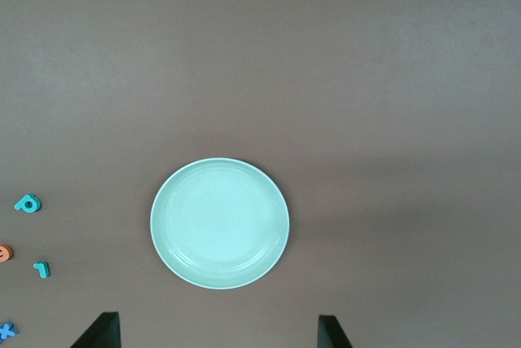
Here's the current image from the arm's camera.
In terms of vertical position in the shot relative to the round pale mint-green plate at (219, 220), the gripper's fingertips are further down.
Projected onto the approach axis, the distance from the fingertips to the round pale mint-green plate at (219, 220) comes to 337 mm.
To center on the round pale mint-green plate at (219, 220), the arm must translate left.
